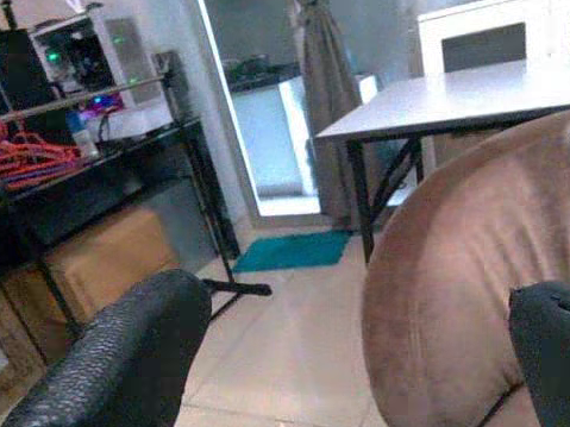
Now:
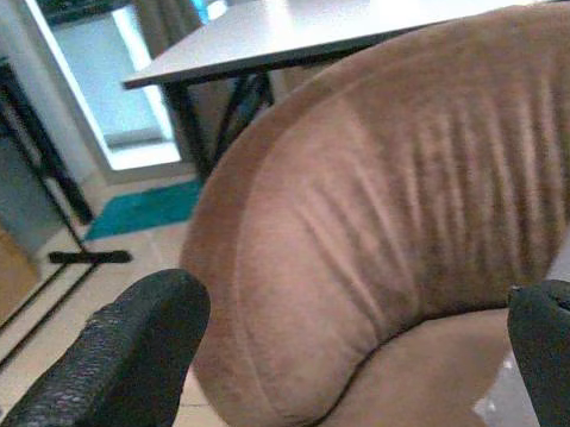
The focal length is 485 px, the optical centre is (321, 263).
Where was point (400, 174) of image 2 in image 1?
[562, 225]
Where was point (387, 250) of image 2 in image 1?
hidden
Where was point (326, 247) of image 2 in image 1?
[491, 280]
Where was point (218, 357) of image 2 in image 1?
[394, 355]
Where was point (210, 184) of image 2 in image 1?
[395, 218]
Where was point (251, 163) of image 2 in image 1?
[433, 203]
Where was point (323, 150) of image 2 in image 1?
[494, 198]
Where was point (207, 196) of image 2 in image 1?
[394, 226]
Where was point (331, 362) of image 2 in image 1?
[484, 381]
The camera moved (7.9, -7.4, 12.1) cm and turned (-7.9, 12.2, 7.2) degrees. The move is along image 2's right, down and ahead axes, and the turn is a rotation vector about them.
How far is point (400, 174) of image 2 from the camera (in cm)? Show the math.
Same point in image 1: (562, 225)
Lens distortion: small
With the camera's turn undone = (562, 225) rotated by (7.9, -12.2, -7.2) degrees = (438, 140)
Disparity in x = 438 - 400 = 38 px
Pixels from centre = 438 - 321 = 117 px
Depth = (focal length * move right - pixels from centre * move ahead) / disparity = (485 * 7.9 - 117 * 12.1) / 38 = (3831.5 - 1415.7) / 38 = 2415.8 / 38 = 63.6 cm
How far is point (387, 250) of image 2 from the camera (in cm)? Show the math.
Same point in image 1: hidden, so can't triangulate
Depth by eye: about 64.2 cm
